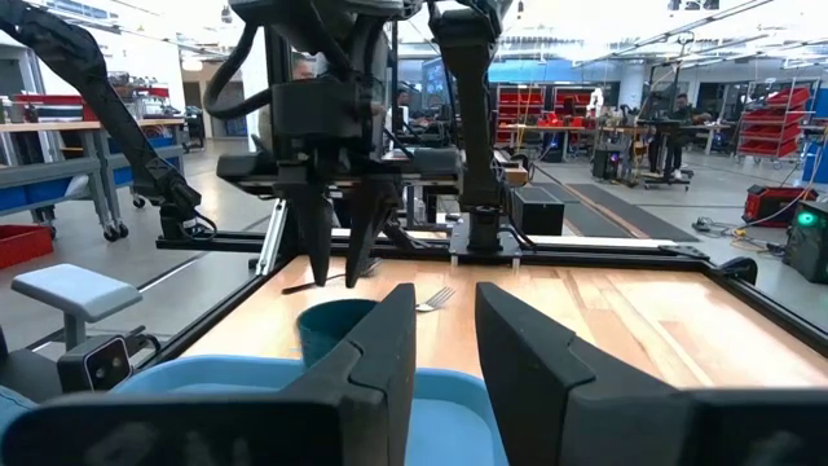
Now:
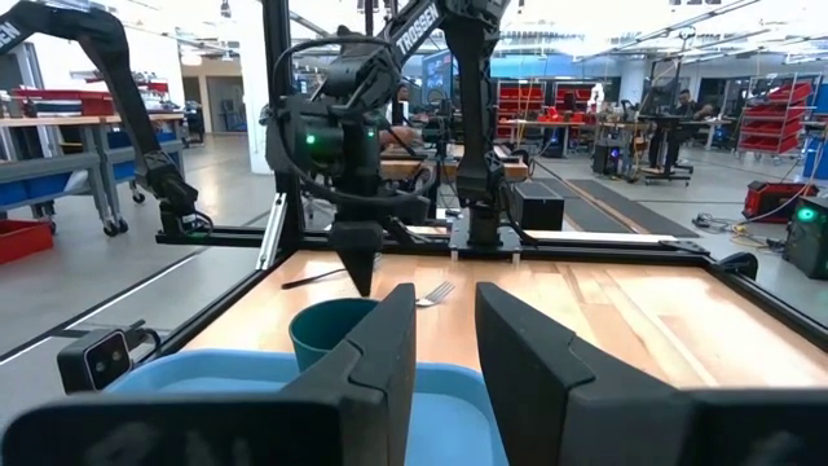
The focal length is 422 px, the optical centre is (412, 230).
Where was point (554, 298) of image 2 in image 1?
[554, 303]
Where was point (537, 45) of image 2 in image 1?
[536, 51]
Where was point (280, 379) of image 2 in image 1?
[280, 385]
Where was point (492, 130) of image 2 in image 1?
[492, 135]
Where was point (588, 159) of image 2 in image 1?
[587, 164]
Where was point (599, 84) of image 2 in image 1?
[598, 89]
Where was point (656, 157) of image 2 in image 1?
[656, 161]
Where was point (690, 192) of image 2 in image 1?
[690, 196]
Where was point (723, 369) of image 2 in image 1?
[723, 375]
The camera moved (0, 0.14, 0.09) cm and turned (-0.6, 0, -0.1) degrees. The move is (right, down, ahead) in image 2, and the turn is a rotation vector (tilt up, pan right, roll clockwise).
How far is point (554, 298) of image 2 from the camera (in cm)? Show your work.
In image 1: (554, 303)
Lens distortion: small
Without the rotation = (554, 303) rotated by (0.6, 0, 0.1) degrees = (554, 299)
Disparity in y = 299 - 298 = 1 px, too small to triangulate
Estimated depth: about 58.8 cm
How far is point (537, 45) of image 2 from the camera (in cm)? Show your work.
In image 1: (536, 51)
Lens distortion: small
Without the rotation = (536, 51) rotated by (0.6, 0, 0.1) degrees = (537, 46)
Disparity in y = 46 - 45 = 1 px, too small to triangulate
Estimated depth: about 469.2 cm
